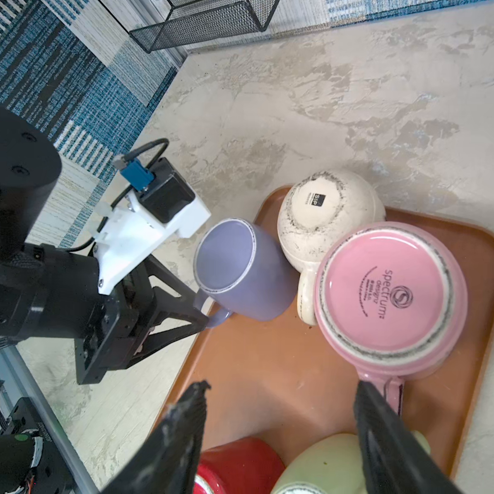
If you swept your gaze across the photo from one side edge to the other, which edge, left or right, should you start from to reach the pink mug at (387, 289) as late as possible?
Left.
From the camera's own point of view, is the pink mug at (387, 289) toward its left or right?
Right.
